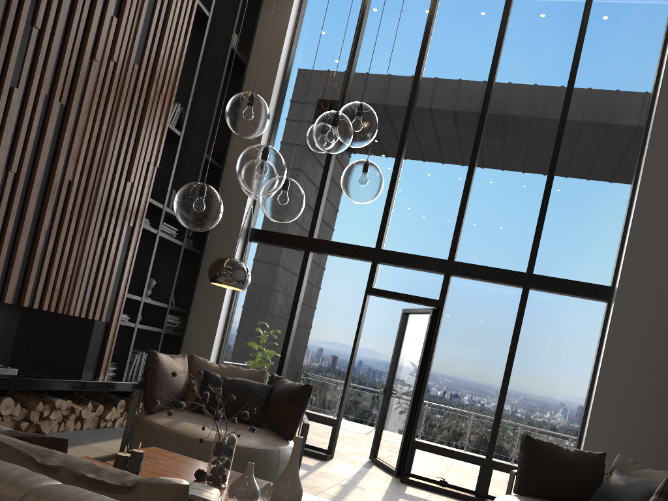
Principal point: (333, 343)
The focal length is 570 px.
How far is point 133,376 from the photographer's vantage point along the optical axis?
6.40 m

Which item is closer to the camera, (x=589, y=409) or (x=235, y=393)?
(x=235, y=393)

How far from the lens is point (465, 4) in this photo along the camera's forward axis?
675 cm

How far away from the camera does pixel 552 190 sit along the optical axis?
20.6 ft

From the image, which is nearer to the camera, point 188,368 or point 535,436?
point 188,368

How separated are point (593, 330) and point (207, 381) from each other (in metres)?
4.02

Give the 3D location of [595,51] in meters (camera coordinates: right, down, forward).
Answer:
(2.88, -3.21, 6.28)

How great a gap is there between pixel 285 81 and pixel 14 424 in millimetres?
5173

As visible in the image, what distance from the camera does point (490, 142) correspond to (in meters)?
6.52

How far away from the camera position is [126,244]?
552 centimetres

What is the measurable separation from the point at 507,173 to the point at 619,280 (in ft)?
5.62

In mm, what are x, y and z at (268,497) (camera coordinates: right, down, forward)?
(-317, 743, 2757)

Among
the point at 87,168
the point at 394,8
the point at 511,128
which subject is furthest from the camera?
the point at 394,8

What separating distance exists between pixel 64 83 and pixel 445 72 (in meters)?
4.27

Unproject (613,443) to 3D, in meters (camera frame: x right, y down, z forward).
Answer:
(2.76, 0.99, 5.64)

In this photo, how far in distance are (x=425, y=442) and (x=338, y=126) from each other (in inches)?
175

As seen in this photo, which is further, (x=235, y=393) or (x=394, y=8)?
(x=394, y=8)

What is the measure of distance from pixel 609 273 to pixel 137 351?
206 inches

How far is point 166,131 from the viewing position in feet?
18.7

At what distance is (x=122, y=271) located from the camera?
5.55m

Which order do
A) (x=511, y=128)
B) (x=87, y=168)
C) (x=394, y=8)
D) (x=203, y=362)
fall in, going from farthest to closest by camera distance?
(x=394, y=8), (x=511, y=128), (x=203, y=362), (x=87, y=168)

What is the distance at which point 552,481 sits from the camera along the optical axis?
4650 millimetres

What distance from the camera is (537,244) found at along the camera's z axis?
617 centimetres
